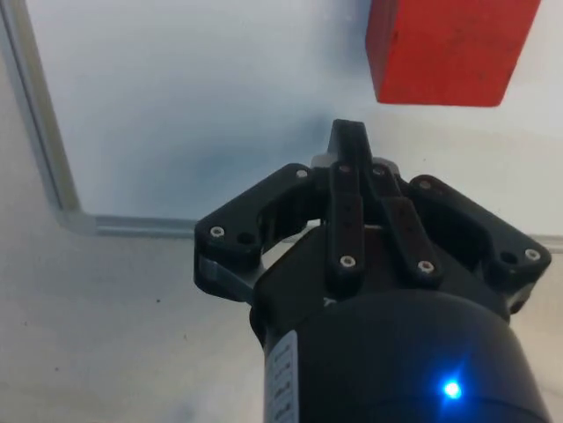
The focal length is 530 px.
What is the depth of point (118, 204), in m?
0.326
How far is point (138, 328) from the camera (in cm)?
43.7
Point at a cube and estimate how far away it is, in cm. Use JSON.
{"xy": [450, 49], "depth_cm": 19.6}
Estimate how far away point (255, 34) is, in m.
0.250
